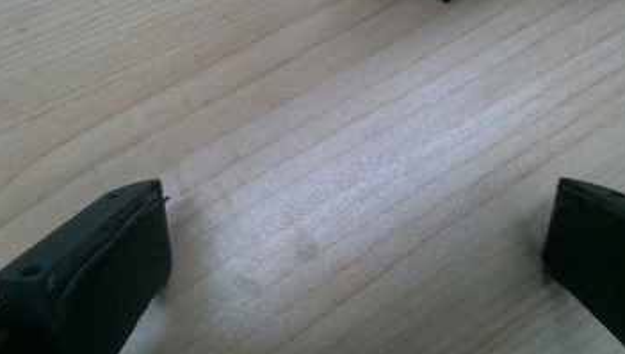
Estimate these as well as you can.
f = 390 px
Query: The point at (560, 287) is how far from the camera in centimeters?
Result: About 9.6 cm.
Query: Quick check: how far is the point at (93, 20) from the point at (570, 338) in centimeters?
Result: About 16.2 cm.
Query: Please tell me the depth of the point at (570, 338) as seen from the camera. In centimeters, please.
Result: About 9.3 cm.
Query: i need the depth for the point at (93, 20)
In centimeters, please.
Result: About 12.2 cm.
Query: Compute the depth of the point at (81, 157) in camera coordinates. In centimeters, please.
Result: About 11.0 cm.
